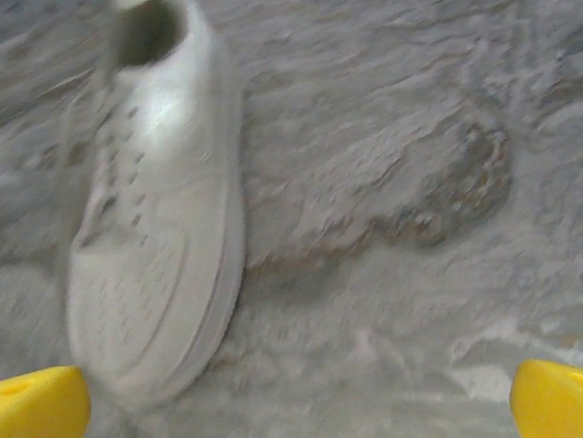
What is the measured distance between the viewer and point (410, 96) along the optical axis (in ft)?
1.08

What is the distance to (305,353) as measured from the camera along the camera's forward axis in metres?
0.27

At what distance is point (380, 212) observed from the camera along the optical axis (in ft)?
0.96

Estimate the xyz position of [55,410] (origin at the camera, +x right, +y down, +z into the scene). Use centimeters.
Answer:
(-4.6, 3.8, 8.4)

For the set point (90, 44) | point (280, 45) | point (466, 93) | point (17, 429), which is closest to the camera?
point (17, 429)

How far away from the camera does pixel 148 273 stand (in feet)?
0.82

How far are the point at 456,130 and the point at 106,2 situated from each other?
0.40 m

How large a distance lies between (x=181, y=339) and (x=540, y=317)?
0.21 metres

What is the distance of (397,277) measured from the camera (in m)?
0.27

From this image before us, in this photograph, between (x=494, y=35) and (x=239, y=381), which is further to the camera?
(x=494, y=35)

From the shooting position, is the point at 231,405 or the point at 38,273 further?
the point at 38,273

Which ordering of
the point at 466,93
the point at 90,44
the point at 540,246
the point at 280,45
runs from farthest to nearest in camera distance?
the point at 90,44, the point at 280,45, the point at 466,93, the point at 540,246

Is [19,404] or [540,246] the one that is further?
[540,246]

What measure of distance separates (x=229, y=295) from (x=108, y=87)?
0.14m

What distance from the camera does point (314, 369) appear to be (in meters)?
0.26

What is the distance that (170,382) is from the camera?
0.827 ft

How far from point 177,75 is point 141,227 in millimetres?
98

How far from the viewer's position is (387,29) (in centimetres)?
36.4

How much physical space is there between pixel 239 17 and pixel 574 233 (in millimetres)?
338

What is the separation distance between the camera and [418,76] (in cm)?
33.6

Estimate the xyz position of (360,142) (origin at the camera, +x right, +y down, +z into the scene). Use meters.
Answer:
(0.052, -0.057, 0.322)

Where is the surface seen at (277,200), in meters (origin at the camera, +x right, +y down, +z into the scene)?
(-0.010, -0.014, 0.317)

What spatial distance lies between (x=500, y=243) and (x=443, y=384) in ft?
0.31
